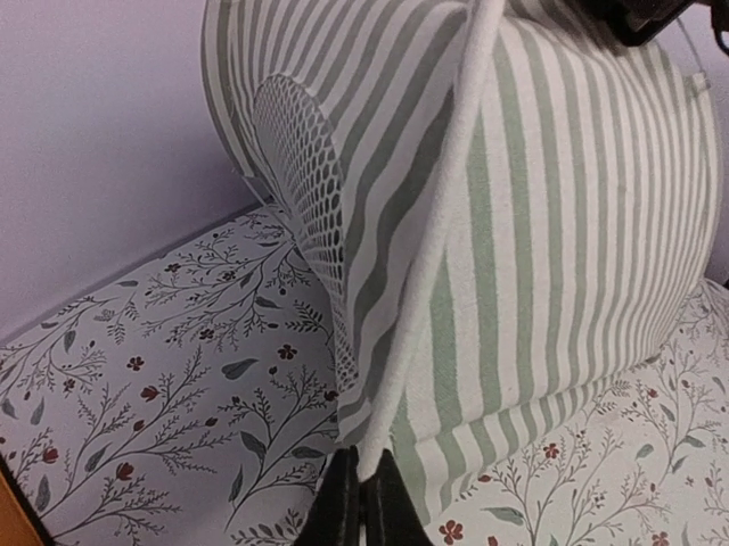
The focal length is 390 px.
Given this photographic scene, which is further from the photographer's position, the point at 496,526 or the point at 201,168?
the point at 201,168

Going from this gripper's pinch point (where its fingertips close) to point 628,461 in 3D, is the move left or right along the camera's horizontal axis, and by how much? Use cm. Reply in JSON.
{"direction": "right", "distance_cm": 21.8}

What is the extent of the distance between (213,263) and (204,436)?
0.740 feet

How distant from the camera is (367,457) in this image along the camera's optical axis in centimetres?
7.9

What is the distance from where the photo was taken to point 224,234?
48.2 centimetres

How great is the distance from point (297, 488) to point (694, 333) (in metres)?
0.480

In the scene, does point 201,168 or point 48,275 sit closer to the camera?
point 48,275

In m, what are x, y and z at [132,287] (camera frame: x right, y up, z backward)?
(-0.259, -0.022, -0.389)

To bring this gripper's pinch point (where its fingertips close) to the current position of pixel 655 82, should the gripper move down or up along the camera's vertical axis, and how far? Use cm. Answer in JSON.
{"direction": "up", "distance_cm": 14.2}

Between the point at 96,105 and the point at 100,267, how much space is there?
19.6 centimetres

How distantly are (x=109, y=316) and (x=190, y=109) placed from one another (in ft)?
0.879

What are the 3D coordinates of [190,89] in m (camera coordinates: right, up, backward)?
(-0.211, 0.222, -0.416)

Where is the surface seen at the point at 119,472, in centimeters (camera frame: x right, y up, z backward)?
(-17.8, -15.1, -22.0)

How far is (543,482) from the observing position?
23.4 centimetres

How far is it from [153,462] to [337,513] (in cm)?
24.3

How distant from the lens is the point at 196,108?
43.6cm

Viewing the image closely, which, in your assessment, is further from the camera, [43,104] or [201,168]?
[201,168]

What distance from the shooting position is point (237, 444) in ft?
0.836

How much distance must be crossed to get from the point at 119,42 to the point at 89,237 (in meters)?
0.226

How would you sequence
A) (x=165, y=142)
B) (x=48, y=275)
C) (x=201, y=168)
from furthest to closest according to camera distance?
(x=201, y=168), (x=165, y=142), (x=48, y=275)

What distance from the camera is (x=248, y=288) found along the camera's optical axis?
15.77 inches

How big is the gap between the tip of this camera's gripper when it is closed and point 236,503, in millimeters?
183

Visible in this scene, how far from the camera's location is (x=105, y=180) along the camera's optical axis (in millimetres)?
374

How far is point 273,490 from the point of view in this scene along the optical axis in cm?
22.9

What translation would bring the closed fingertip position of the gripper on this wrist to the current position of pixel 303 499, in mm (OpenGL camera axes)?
(-39, -102, -131)

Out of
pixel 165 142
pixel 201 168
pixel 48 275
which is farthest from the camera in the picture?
pixel 201 168

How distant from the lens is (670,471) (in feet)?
0.733
